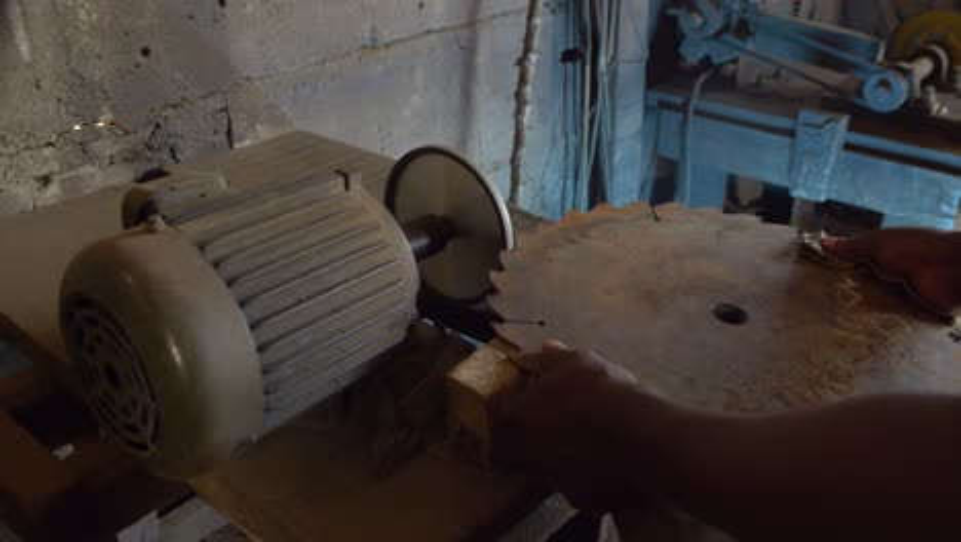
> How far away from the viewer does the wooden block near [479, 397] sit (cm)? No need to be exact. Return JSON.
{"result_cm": 105}
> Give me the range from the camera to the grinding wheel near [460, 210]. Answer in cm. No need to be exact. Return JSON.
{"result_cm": 131}
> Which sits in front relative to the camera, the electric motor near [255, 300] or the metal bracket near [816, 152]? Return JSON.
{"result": "electric motor"}
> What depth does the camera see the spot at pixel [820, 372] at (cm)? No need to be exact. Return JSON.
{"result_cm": 107}
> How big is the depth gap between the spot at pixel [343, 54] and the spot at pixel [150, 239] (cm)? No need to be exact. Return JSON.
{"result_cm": 91}
